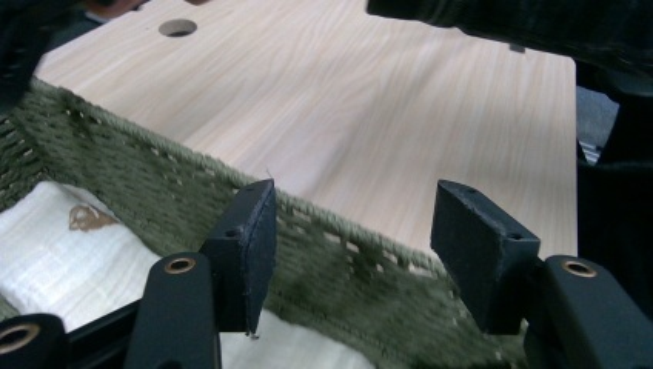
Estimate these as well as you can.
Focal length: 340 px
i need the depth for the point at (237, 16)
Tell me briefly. In camera coordinates, the point at (237, 16) has a depth of 48.5 centimetres.
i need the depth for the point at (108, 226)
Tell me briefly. In camera coordinates, the point at (108, 226) has a depth of 24.7 centimetres.
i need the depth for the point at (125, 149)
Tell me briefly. In camera coordinates, the point at (125, 149) has a depth of 18.7 centimetres.
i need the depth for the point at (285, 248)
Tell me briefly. In camera coordinates, the point at (285, 248) has a depth of 17.9 centimetres.
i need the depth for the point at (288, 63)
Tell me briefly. In camera coordinates, the point at (288, 63) has a depth of 42.2 centimetres.
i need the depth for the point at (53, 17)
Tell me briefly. In camera coordinates, the point at (53, 17) has a depth of 12.3 centimetres.
